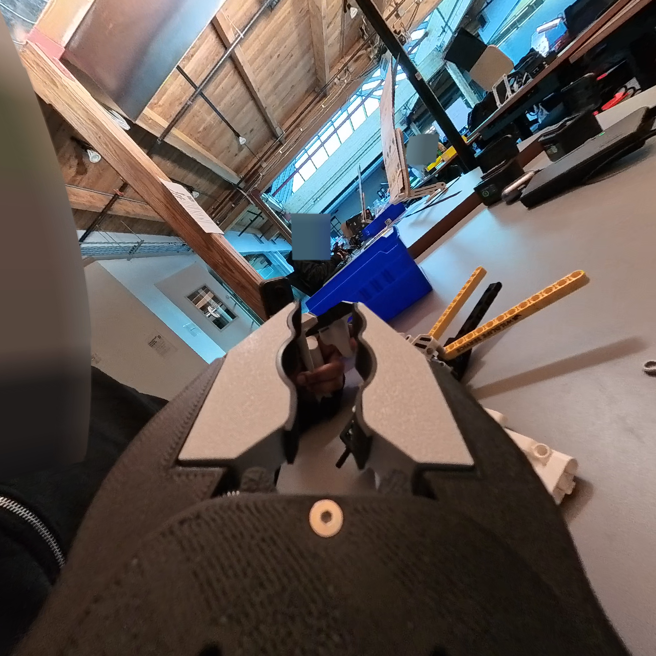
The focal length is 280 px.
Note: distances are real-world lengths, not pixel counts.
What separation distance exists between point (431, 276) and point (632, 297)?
0.331m

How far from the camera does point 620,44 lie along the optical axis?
142.0cm

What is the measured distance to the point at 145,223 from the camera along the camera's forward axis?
4530mm

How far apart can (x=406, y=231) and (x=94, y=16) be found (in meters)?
2.391

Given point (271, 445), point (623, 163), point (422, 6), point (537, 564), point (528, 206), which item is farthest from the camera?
point (422, 6)

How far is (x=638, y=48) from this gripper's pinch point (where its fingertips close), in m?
2.745

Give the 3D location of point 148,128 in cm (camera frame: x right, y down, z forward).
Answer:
(-192.6, -214.6, 295.8)

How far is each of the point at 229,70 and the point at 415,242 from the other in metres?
4.450

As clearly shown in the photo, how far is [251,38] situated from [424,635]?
195.28 inches

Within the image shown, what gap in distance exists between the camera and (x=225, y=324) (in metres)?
4.854

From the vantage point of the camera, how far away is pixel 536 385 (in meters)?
0.179

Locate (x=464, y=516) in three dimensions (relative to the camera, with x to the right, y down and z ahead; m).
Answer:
(0.025, 0.034, 0.050)

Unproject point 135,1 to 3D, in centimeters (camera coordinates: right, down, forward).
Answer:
(-115.5, -196.0, 165.4)

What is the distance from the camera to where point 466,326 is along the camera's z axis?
248 mm

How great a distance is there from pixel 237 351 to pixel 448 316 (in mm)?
216

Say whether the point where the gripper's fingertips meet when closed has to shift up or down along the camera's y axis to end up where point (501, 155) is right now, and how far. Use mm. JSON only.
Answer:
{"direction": "up", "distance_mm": 322}

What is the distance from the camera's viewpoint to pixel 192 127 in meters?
3.864

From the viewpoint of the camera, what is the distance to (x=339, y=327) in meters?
0.312

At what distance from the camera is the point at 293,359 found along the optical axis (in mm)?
108

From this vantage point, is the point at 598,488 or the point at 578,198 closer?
the point at 598,488

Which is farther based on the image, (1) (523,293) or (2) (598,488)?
(1) (523,293)

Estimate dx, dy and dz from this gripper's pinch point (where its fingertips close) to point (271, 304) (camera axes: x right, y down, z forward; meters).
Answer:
(-0.080, -0.019, 0.237)

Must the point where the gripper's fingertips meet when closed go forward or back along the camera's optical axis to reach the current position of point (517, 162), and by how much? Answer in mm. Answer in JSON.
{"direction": "forward", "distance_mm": 356}

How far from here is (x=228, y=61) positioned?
340.9 centimetres

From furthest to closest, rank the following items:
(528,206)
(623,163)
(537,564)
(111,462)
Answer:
(528,206) → (623,163) → (111,462) → (537,564)

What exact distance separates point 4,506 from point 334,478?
25.3 centimetres

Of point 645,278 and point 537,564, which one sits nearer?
point 537,564
